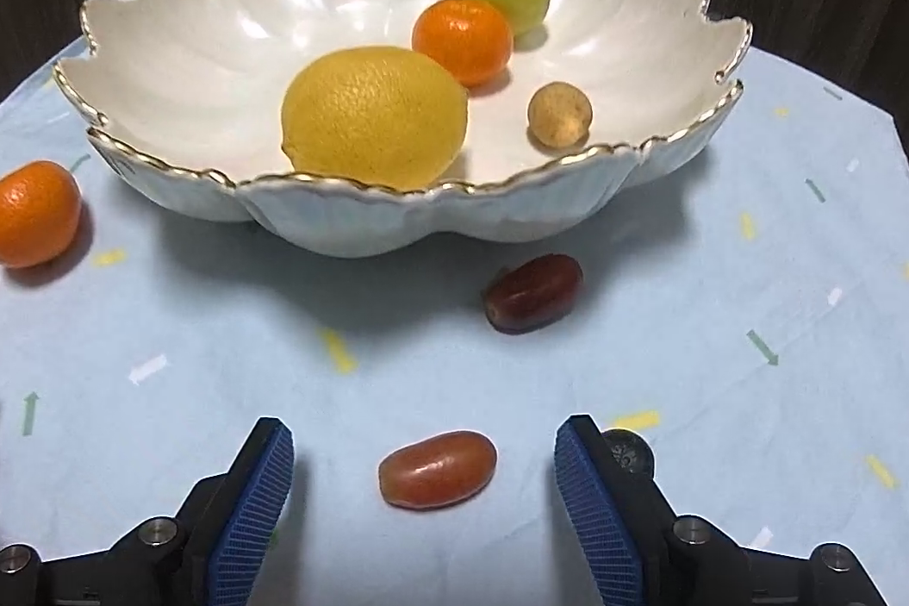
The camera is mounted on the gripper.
(1) Would a stick that only spans the distance from the camera to the small mandarin located at (x=462, y=40) be long enough to touch the oblong red grape tomato located at (x=438, y=469) from the camera?
A) yes B) no
Solution: A) yes
(2) If a horizontal line swept down the image from its top edge, which would it touch first, the oblong red grape tomato located at (x=438, y=469) or the small mandarin located at (x=462, y=40)?
A) the oblong red grape tomato B) the small mandarin
Solution: B) the small mandarin
